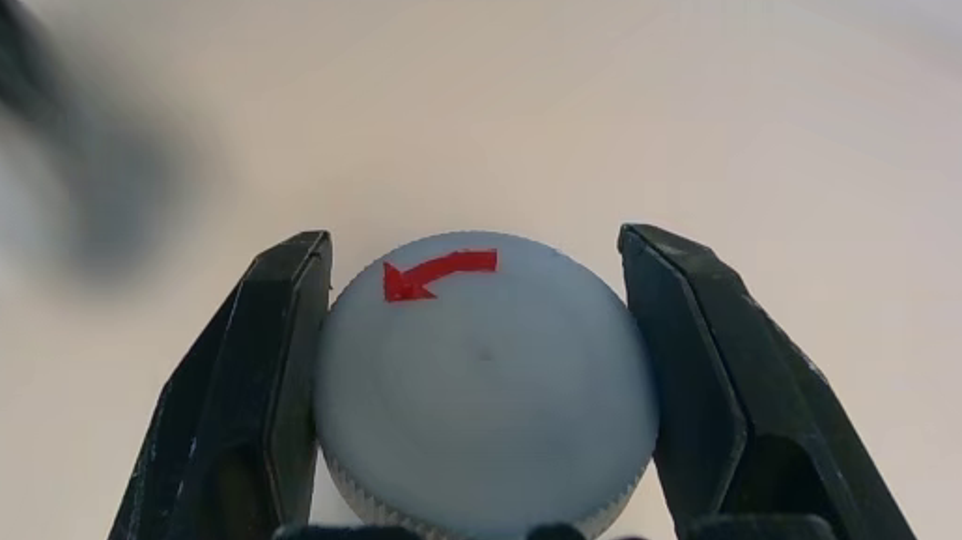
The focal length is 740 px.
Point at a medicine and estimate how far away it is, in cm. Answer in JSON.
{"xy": [488, 412], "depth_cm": 10.1}
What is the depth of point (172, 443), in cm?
8.3
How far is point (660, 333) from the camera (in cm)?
11.1
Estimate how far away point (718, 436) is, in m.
0.09
